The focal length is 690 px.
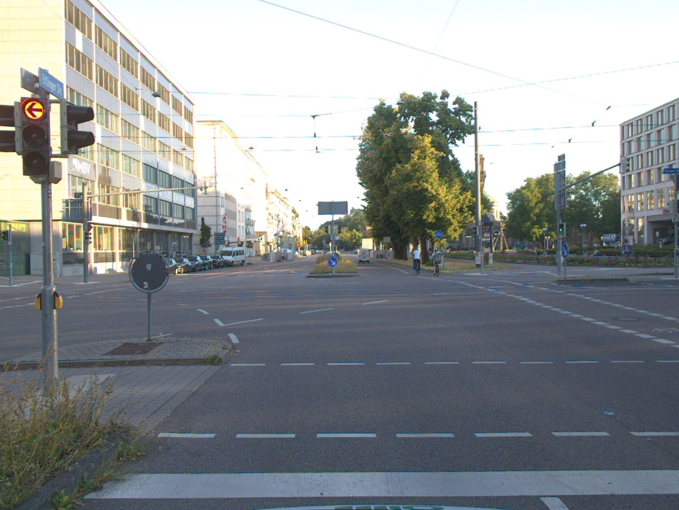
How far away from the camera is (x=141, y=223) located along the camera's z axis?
7222cm

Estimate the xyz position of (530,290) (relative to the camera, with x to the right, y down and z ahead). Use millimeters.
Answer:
(6486, 1156, 23196)

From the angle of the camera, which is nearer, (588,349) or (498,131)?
(588,349)

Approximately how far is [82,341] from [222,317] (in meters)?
4.10

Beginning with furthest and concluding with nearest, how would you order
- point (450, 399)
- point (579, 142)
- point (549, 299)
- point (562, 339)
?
1. point (579, 142)
2. point (549, 299)
3. point (562, 339)
4. point (450, 399)

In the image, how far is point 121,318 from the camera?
1699 centimetres

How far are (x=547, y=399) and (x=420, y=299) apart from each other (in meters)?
13.3

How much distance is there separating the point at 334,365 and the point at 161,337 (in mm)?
3836

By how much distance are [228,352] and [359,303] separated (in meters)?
10.0

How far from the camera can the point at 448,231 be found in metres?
58.0

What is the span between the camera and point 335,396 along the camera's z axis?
7840mm

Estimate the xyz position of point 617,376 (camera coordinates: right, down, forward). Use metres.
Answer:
(3.56, 1.48, 8.70)

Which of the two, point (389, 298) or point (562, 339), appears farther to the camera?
point (389, 298)

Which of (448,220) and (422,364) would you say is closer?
(422,364)

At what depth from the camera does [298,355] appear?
34.9 feet

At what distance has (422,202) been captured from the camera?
58869 millimetres

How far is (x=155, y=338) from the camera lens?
11869mm

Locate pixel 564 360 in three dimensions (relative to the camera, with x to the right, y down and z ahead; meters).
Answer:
(3.31, 1.48, 10.03)

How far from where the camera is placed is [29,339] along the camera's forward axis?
44.7 feet

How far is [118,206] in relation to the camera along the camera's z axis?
6569 cm

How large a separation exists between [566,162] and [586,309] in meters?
28.1

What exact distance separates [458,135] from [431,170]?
32.5 ft

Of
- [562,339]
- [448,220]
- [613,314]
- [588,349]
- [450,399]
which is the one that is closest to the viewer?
[450,399]
